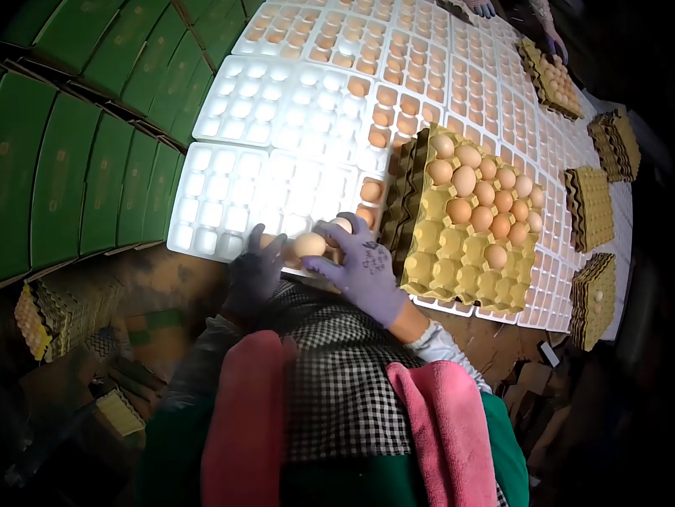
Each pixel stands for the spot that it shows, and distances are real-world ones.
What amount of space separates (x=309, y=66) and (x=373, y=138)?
231 mm

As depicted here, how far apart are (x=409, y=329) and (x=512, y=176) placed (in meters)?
0.335

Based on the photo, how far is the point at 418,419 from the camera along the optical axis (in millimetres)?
192

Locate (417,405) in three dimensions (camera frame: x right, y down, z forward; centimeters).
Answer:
(7.7, 13.9, 20.3)

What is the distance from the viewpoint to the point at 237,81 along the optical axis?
471mm

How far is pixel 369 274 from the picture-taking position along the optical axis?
0.320 meters

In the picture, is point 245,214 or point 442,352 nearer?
point 442,352

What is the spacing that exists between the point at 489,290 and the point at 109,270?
1793 millimetres

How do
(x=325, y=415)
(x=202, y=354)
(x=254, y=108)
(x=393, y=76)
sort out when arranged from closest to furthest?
1. (x=325, y=415)
2. (x=202, y=354)
3. (x=254, y=108)
4. (x=393, y=76)

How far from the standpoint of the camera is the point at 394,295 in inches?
12.70

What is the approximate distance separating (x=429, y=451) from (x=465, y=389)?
0.080 meters

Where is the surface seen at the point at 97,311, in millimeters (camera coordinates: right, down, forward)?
(-1298, 299, 927)

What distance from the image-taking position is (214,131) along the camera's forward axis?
470mm

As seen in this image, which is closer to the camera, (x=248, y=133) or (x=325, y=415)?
(x=325, y=415)

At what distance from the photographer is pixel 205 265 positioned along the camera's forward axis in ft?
4.079

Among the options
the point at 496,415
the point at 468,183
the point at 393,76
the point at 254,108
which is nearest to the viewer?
the point at 496,415

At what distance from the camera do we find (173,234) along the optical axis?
18.70 inches

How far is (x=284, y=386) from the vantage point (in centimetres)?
23.2

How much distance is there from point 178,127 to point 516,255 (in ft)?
2.305

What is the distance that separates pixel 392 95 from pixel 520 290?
522 millimetres

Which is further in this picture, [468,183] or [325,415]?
[468,183]

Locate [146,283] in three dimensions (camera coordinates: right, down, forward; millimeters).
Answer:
(-1141, 173, 1241)

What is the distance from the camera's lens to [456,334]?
1.579 meters
